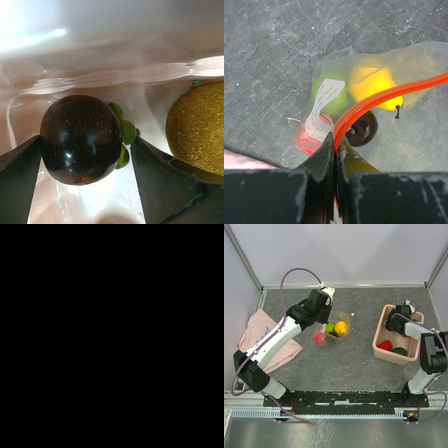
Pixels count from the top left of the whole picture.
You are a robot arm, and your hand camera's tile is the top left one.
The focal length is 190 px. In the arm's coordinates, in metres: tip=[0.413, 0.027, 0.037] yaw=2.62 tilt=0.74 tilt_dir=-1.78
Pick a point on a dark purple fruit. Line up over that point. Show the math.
Dark purple fruit: at (78, 138)
Where the gripper would land: (85, 138)
Error right in the image: about 0.004 m
Error up in the image: about 0.009 m
Image right, in the arm's axes = (cos(yaw), sin(yaw)) = (cos(2.62), sin(2.62)) = (-0.867, 0.498)
Image up, in the arm's axes = (-sin(yaw), cos(yaw)) = (-0.498, -0.867)
Move = error right * image right + error up * image up = 0.004 * (-0.867, 0.498) + 0.009 * (-0.498, -0.867) = (-0.008, -0.006) m
Goal = tip + move = (0.413, 0.027) + (-0.008, -0.006) = (0.405, 0.021) m
Length of the move = sqrt((-0.008)^2 + (-0.006)^2) = 0.010 m
Lined up before moving (within 0.02 m)? 0.010 < 0.02, so yes
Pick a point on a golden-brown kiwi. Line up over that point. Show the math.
Golden-brown kiwi: at (207, 128)
Where the gripper would land: (85, 138)
Error right in the image: about 0.077 m
Error up in the image: about 0.019 m
Image right, in the arm's axes = (cos(yaw), sin(yaw)) = (cos(2.62), sin(2.62)) = (-0.867, 0.498)
Image up, in the arm's axes = (-sin(yaw), cos(yaw)) = (-0.498, -0.867)
Move = error right * image right + error up * image up = 0.077 * (-0.867, 0.498) + 0.019 * (-0.498, -0.867) = (-0.076, 0.022) m
Goal = tip + move = (0.413, 0.027) + (-0.076, 0.022) = (0.337, 0.049) m
Length of the move = sqrt((-0.076)^2 + 0.022^2) = 0.079 m
Lined up before moving (within 0.02 m)? 0.079 >= 0.02, so no
